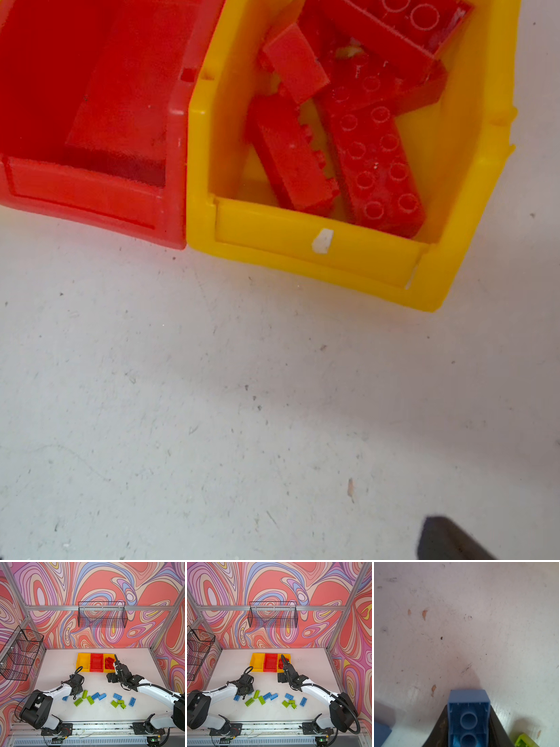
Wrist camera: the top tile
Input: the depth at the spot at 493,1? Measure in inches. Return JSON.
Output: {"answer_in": 7.9}
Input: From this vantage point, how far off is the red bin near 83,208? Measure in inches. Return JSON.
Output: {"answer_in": 9.0}
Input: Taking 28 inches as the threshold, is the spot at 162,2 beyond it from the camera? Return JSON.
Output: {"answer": false}
